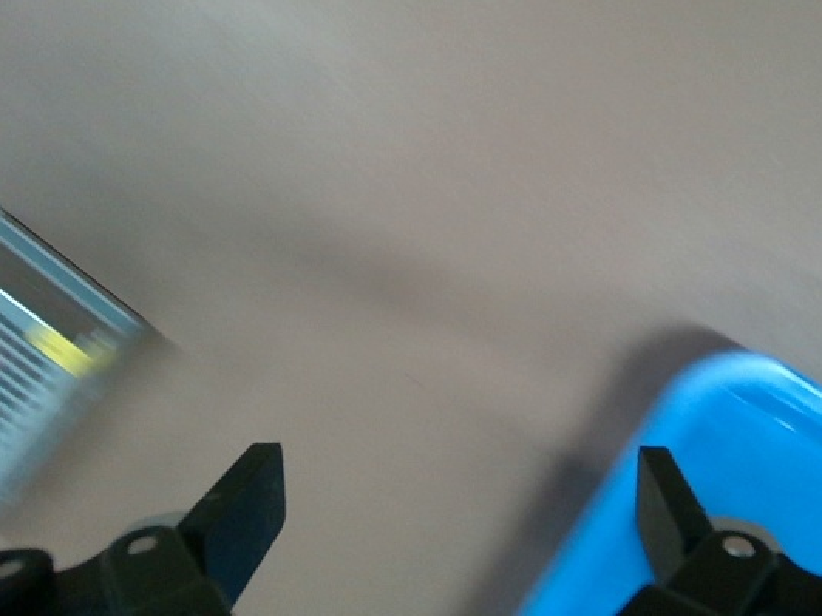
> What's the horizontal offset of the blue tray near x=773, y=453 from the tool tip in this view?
right by 14.1 centimeters
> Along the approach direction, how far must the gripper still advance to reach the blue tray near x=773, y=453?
roughly 11.4 centimeters
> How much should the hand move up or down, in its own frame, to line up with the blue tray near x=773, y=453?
down by 4.3 centimeters
